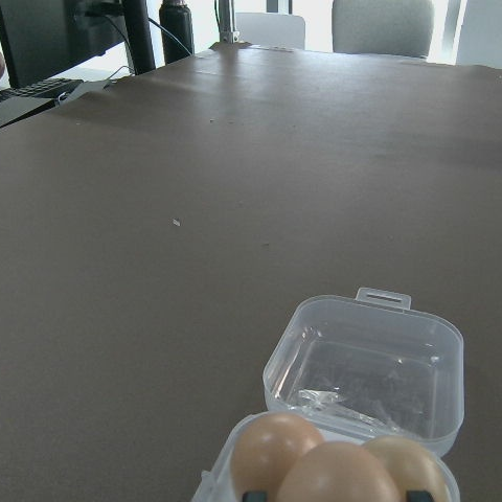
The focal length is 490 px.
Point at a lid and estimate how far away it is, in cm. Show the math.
Location: (366, 365)
Opposite edges: (277, 347), (463, 383)
Apparent size = √((463 − 277)² + (383 − 347)²) = 189 px
True size ≈ 10.5 cm
Depth = focal length × true size / apparent size = 490 × 10.5 / 189 = 27.2 cm
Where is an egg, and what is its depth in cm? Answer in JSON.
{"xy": [338, 471], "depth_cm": 15.5}
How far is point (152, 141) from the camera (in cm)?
60.7
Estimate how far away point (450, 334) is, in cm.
29.2
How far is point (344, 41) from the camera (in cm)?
200.1
